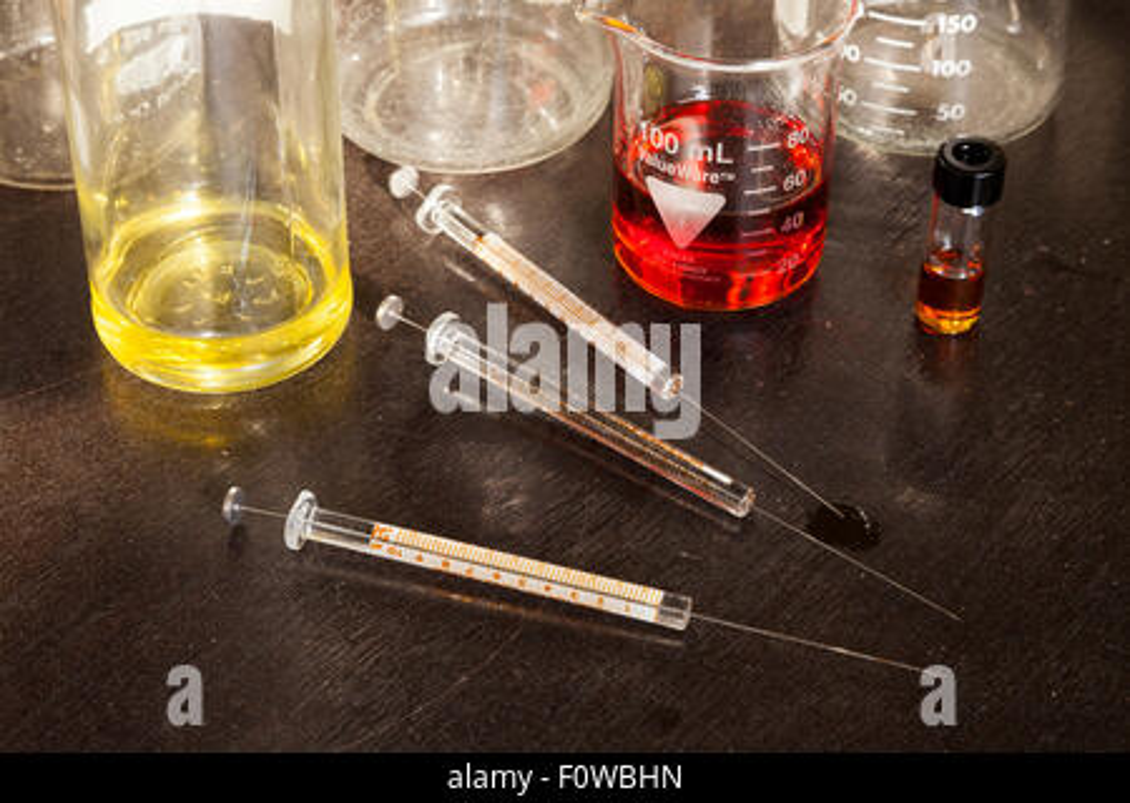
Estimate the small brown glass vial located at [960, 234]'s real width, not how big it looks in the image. 1.1 centimetres.
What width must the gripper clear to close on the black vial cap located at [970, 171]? 1.3 centimetres.
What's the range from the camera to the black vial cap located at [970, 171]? 47.9 centimetres.
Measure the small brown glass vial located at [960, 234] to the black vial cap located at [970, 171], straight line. 2.3 centimetres.
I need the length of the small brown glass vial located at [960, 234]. 3.7 centimetres.
